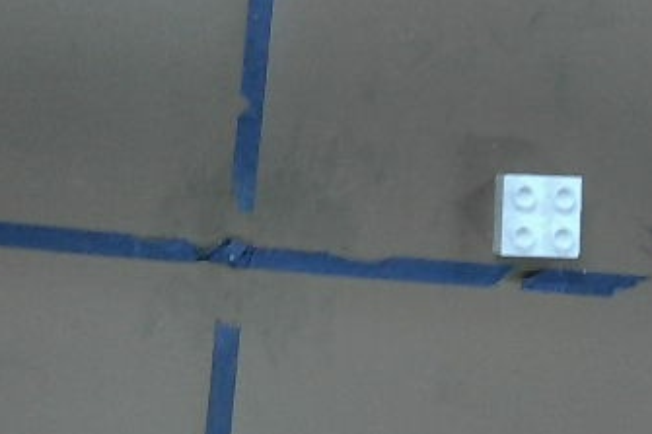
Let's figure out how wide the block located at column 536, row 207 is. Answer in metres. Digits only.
0.034
